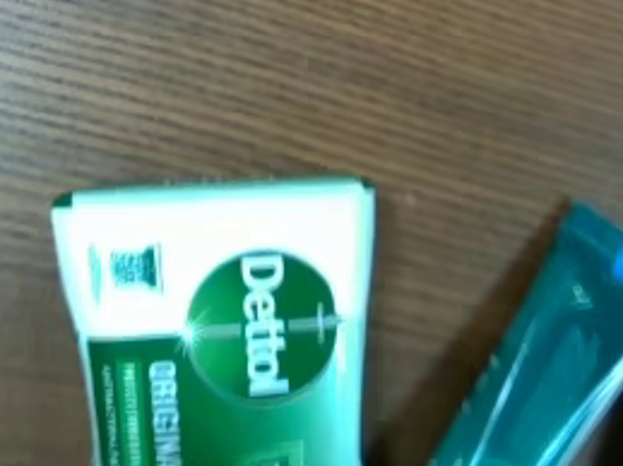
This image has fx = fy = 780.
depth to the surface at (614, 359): 16.5cm
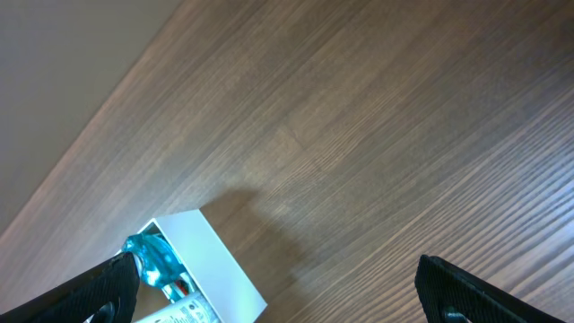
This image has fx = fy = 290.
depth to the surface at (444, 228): 36.8cm
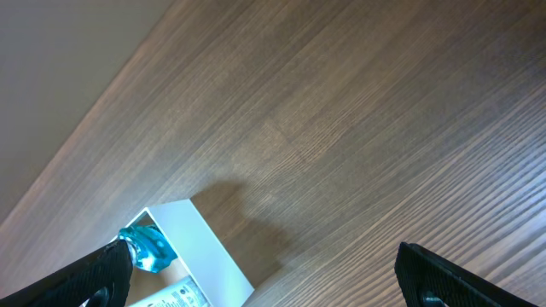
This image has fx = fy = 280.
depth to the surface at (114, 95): 53.8cm
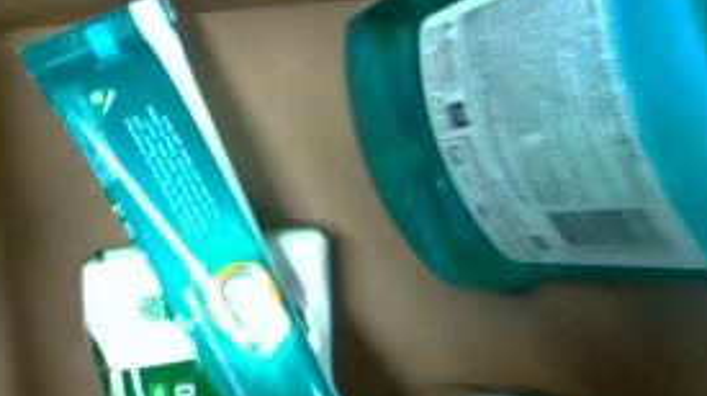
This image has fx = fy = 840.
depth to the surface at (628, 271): 16.3cm
